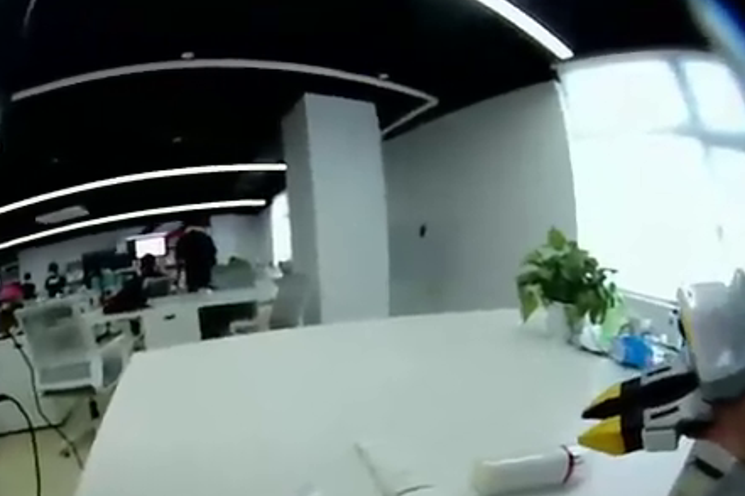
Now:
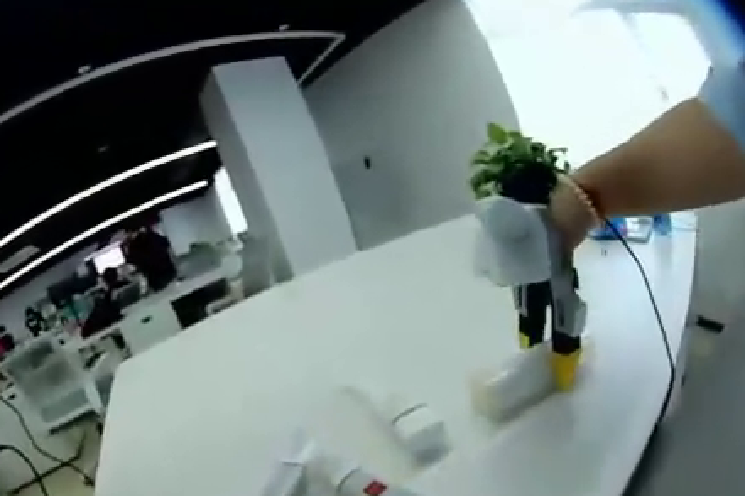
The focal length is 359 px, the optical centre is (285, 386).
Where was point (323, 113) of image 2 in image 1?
[394, 171]
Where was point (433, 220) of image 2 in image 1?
[469, 303]
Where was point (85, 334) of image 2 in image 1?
[106, 311]
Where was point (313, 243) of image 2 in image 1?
[349, 295]
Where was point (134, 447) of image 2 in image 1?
[133, 441]
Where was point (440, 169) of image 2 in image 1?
[489, 256]
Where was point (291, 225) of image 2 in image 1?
[333, 269]
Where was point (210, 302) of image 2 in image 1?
[234, 321]
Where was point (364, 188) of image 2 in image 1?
[412, 254]
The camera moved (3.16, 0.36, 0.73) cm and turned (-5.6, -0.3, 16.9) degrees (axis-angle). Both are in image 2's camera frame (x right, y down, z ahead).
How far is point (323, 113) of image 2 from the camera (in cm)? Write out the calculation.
Match in image 1: (394, 171)
Lens distortion: too large to triangulate
Depth ≈ 329.5 cm
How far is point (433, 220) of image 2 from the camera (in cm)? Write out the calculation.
Match in image 1: (469, 303)
Lens distortion: too large to triangulate
Depth ≈ 291.6 cm
